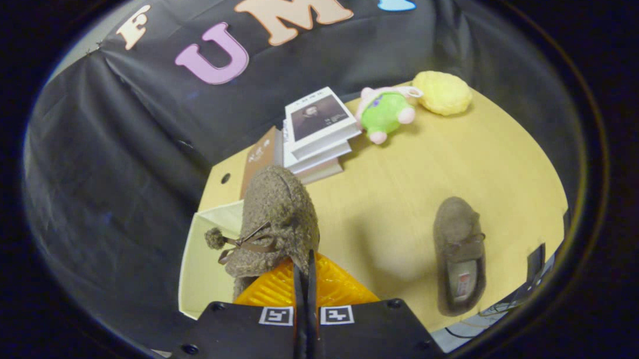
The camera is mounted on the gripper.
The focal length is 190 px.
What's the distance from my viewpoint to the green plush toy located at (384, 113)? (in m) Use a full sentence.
From the viewpoint of this photo, the green plush toy located at (384, 113) is 0.414 m away.

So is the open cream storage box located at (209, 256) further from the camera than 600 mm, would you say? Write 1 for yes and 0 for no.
0

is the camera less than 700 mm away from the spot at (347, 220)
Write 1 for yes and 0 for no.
1

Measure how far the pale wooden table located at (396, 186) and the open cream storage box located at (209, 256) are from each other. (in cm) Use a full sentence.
The open cream storage box located at (209, 256) lies at a distance from the pale wooden table located at (396, 186) of about 43.4 cm.

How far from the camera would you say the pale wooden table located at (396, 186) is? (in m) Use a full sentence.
Seen from the camera, the pale wooden table located at (396, 186) lies at a depth of 0.388 m.

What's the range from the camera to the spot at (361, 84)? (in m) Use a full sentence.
Relative to the camera, the spot at (361, 84) sits at a depth of 0.714 m.

